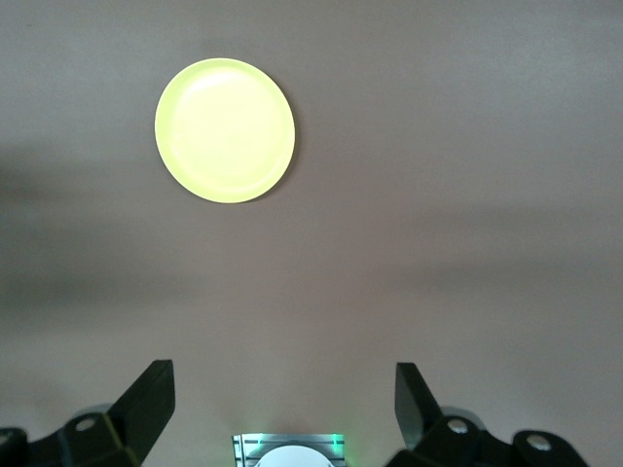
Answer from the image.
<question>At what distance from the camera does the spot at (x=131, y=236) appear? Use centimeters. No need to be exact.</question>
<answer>56</answer>
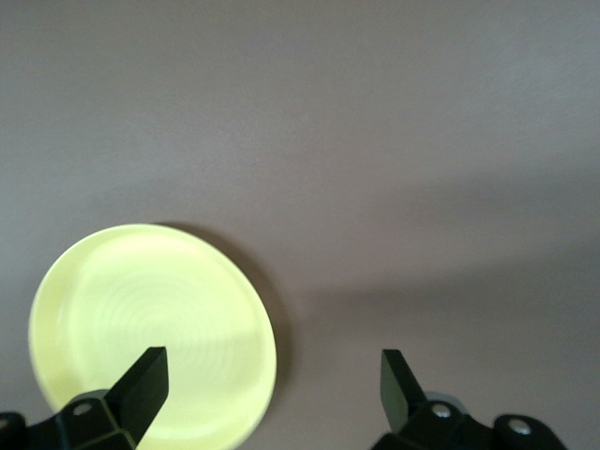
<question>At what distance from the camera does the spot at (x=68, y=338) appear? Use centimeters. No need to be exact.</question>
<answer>28</answer>
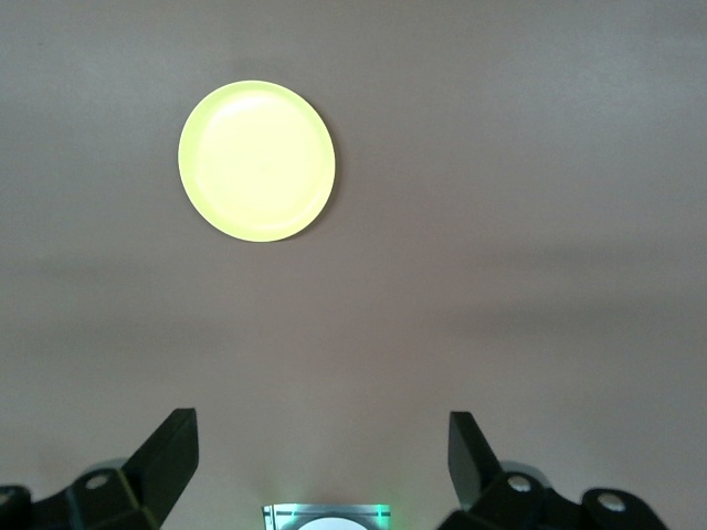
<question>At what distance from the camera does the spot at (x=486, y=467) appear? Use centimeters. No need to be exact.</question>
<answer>11</answer>
